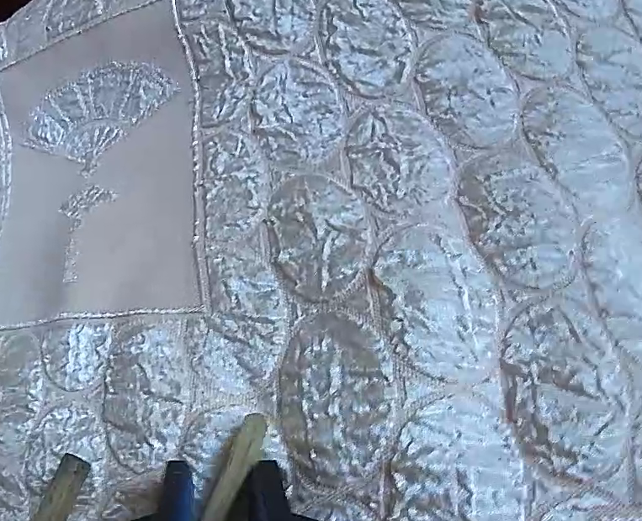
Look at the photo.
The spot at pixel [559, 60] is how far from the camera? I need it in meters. 0.149
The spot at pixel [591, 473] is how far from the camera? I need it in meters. 0.095
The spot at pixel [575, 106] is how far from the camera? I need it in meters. 0.144
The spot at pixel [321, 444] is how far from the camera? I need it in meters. 0.115
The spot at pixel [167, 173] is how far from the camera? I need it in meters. 0.174
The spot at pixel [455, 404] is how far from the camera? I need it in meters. 0.112
